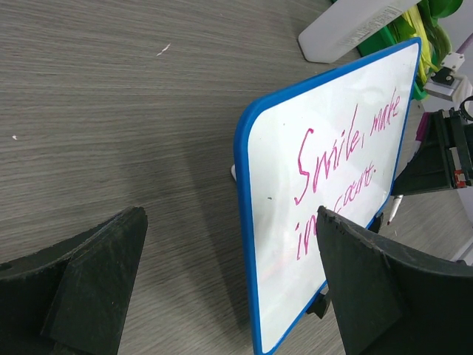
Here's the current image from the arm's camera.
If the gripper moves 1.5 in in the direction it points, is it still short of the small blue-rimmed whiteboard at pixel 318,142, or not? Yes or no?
yes
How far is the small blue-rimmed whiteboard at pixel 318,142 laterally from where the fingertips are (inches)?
2.3 in right
